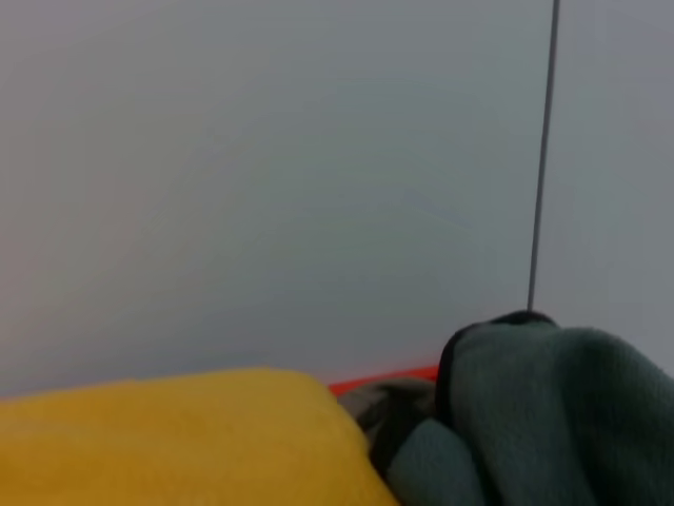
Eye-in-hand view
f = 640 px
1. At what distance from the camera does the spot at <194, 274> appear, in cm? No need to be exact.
43
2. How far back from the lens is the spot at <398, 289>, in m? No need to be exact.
0.48
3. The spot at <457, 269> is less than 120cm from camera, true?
Yep.
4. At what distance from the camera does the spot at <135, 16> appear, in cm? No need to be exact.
37
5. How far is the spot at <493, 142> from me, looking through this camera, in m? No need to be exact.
0.47
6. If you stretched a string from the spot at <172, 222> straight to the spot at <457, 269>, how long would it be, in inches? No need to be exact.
9
